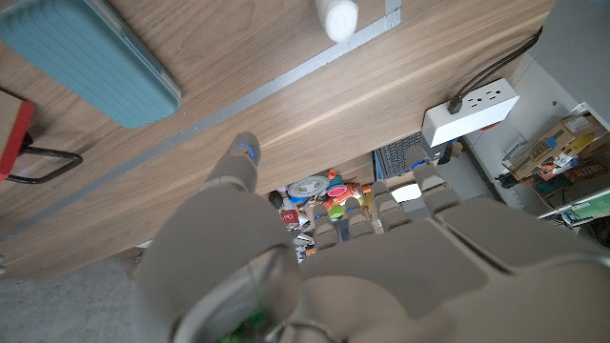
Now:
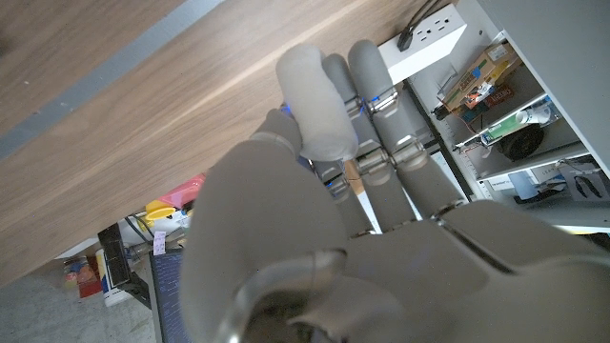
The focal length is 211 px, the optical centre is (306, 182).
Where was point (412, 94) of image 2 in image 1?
[472, 158]
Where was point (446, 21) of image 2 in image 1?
[497, 92]
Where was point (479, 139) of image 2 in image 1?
[560, 217]
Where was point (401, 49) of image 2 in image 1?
[451, 112]
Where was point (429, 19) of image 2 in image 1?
[480, 90]
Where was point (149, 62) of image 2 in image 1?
[253, 107]
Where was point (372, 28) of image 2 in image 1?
[423, 94]
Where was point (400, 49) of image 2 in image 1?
[450, 112]
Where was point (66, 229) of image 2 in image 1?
[157, 221]
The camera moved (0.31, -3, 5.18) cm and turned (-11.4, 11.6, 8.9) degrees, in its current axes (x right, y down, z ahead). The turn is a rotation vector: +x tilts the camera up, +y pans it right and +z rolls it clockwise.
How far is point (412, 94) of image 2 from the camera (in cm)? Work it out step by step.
Match in image 1: (472, 158)
Lens distortion: small, but non-square pixels can throw off triangulation
Depth by eye ≈ 209.0 cm
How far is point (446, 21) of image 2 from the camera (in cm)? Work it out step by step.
Match in image 1: (497, 92)
Lens distortion: small, but non-square pixels can throw off triangulation
Depth by eye ≈ 34.7 cm
